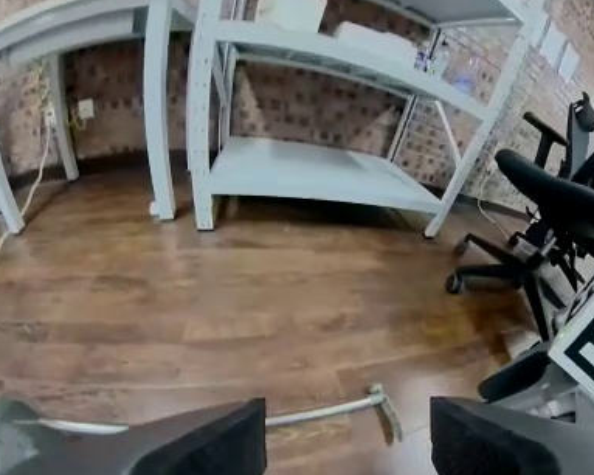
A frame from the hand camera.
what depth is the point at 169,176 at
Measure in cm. The point at 169,176 sits about 80.3 cm away.
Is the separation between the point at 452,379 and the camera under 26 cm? No.
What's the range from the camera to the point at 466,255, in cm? Maybe 94.4 cm.
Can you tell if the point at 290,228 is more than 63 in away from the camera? No.
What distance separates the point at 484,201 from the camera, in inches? Looks like 65.2 in.
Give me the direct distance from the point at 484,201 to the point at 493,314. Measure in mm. Around 1512 mm, point to point.
